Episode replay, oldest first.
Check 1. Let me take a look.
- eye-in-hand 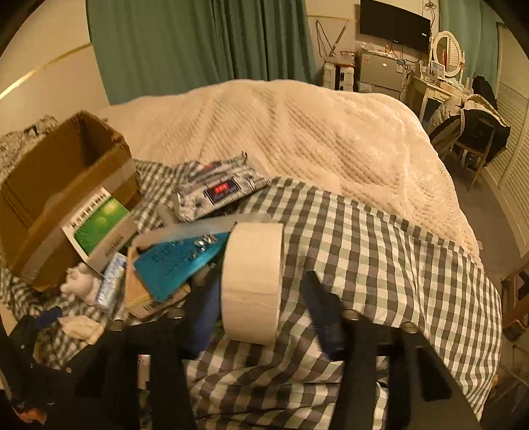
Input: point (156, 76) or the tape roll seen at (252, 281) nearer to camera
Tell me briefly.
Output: The tape roll seen at (252, 281), I think.
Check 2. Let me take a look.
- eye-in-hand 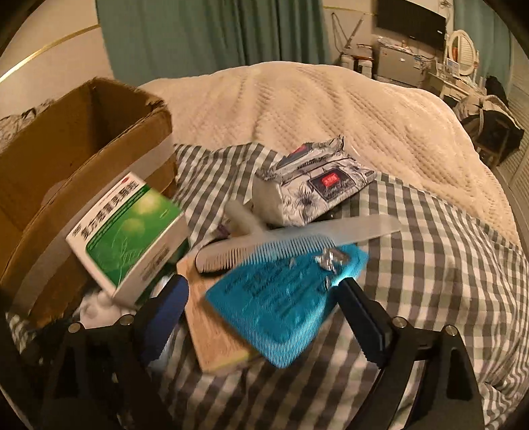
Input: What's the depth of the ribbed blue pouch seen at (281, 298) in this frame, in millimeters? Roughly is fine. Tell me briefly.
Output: Roughly 114 millimetres from the viewpoint.
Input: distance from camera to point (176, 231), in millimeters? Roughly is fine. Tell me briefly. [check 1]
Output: Around 212 millimetres.
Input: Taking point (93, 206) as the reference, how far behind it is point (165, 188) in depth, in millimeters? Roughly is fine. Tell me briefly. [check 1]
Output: Around 120 millimetres deeper.
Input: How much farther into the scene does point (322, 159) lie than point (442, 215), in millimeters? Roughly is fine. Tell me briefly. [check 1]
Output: My estimate is 119 millimetres.
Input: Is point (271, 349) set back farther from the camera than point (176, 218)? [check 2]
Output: nope
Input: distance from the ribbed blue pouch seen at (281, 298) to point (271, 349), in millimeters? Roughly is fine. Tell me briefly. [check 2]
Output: roughly 31 millimetres
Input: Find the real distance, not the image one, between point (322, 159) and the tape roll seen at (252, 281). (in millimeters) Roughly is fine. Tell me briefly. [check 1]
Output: Just about 289 millimetres.
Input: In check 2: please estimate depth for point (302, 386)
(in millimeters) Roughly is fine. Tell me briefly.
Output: Roughly 100 millimetres.
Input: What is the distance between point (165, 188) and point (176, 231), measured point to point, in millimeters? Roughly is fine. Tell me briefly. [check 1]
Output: Close to 155 millimetres.
